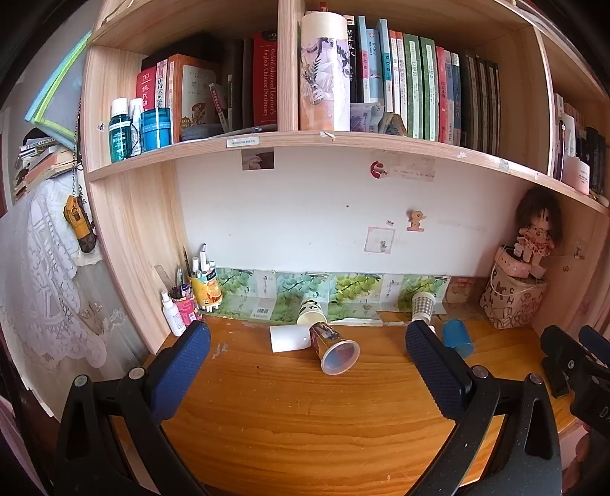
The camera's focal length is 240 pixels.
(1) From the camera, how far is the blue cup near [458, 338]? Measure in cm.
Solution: 44.7 centimeters
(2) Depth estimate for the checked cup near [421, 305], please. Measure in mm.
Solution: 565 millimeters
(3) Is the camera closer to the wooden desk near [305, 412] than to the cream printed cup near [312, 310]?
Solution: Yes
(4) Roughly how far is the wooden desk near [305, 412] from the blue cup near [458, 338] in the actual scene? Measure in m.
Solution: 0.385 meters
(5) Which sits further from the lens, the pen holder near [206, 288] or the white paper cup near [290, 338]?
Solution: The pen holder
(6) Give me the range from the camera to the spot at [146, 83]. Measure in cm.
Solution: 30.0 centimeters
